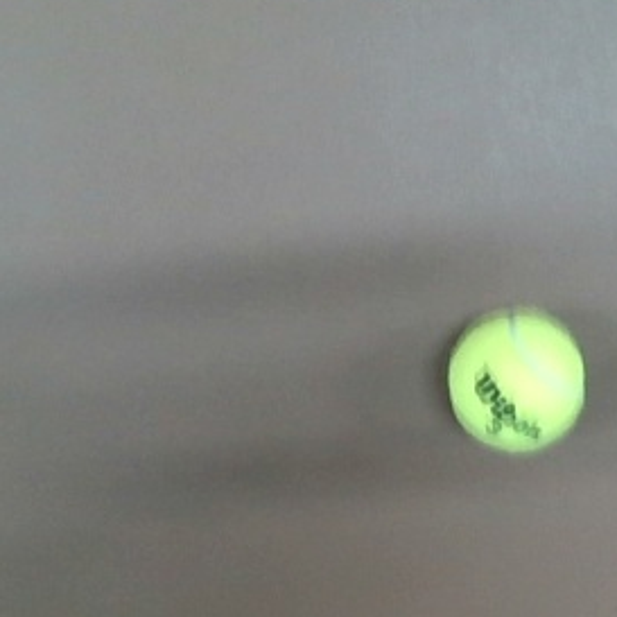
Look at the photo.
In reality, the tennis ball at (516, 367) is 0.065 meters wide.
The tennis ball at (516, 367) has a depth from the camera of 0.407 meters.
